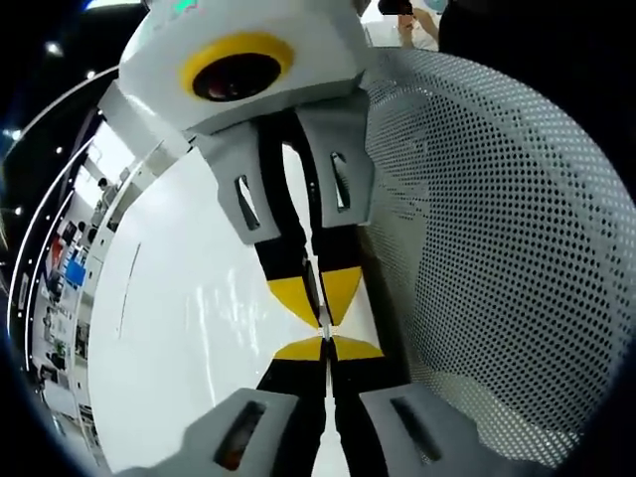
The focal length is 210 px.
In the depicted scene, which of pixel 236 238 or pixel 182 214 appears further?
pixel 182 214

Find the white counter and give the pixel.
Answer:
(149,397)

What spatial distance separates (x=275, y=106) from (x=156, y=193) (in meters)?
0.854

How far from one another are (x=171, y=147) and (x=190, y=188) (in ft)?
12.993

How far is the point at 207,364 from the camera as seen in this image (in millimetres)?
188

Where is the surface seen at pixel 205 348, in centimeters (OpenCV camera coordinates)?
(-14.4, 13.1, 20.1)

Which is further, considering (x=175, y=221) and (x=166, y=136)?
(x=166, y=136)

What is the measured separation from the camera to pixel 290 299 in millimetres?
124

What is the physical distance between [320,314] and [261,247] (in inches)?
2.44

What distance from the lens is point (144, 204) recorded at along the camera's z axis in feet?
2.119

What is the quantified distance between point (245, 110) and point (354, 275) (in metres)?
0.098

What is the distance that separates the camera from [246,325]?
0.200 meters

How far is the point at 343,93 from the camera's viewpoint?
0.231 ft

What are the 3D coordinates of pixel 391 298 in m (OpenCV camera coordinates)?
(0.058, 0.051, 0.170)

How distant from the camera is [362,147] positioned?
87 mm

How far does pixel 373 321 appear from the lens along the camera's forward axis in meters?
0.163

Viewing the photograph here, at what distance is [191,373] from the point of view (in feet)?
0.612

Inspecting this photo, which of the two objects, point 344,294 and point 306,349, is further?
point 344,294
